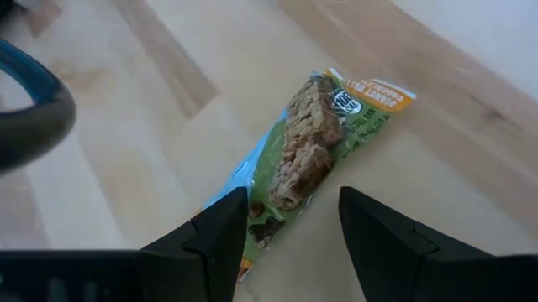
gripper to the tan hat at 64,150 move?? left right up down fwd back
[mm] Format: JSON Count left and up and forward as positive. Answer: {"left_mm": null, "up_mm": null, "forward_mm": null}
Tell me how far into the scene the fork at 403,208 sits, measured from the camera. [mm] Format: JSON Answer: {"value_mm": null}
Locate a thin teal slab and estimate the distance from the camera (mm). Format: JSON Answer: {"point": null, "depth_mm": null}
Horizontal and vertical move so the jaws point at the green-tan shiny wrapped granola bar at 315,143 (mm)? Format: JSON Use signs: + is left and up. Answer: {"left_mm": -6, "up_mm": 26}
